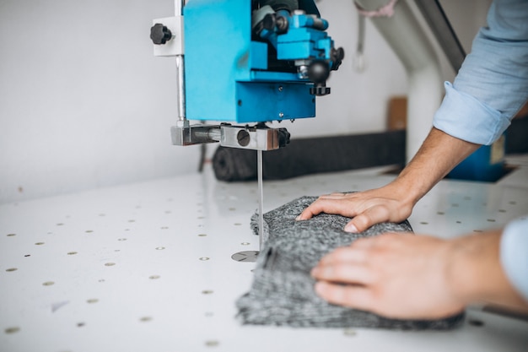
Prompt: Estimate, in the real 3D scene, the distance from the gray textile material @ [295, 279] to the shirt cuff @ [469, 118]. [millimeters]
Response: Somewhere around 409 mm.

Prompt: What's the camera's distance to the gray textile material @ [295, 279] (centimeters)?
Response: I'd estimate 90.4 cm.

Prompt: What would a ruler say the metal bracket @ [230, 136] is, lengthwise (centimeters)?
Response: I'd put the metal bracket @ [230, 136] at 17.2 cm.

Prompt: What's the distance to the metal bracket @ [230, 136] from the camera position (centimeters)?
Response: It's roughly 106.4 cm from the lens.

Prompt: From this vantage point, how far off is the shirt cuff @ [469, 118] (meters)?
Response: Close to 1.115 m.

